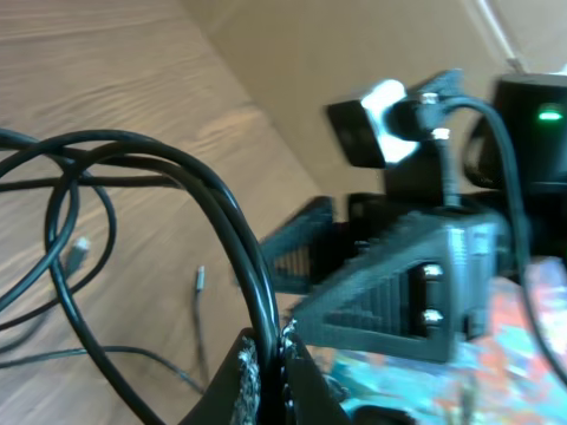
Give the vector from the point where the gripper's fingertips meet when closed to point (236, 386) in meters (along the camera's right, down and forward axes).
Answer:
(-0.005, -0.004, -0.030)

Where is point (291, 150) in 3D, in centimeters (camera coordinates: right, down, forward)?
(1.7, -13.9, 86.7)

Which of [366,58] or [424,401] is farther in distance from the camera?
[424,401]

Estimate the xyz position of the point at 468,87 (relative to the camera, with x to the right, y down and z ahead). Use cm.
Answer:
(33.7, -22.7, 70.2)

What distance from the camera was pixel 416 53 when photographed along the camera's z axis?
69.9 centimetres

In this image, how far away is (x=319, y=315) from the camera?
15.5cm

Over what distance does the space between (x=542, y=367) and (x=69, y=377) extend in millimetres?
1088

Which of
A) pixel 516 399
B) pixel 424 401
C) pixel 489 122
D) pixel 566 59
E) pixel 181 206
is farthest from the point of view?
pixel 424 401

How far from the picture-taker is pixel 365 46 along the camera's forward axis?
2.351 ft

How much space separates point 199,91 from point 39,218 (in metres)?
0.396

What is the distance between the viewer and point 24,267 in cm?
34.7

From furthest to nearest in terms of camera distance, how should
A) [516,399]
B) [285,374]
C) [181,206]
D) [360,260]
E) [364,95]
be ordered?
1. [516,399]
2. [181,206]
3. [364,95]
4. [360,260]
5. [285,374]

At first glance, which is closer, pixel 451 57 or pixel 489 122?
pixel 489 122

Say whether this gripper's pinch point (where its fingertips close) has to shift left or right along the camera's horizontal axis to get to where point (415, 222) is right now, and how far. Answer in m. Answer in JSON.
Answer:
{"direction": "right", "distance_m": 0.062}

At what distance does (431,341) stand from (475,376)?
3.473ft

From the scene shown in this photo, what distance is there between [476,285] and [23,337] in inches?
13.90

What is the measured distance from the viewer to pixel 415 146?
202 mm

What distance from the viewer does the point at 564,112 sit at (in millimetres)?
203

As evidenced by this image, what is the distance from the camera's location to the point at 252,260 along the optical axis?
92mm

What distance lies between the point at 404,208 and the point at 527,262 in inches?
3.61

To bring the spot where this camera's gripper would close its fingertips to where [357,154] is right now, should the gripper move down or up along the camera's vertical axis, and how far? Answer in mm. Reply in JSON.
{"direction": "up", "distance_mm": 67}

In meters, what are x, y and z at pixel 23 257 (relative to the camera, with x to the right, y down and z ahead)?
(-0.242, 0.042, 0.350)

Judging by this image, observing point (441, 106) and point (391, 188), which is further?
point (391, 188)

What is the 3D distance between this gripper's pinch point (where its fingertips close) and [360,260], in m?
0.080

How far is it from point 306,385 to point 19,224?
15.35 inches

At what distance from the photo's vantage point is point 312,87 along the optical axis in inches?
30.84

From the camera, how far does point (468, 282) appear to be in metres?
0.170
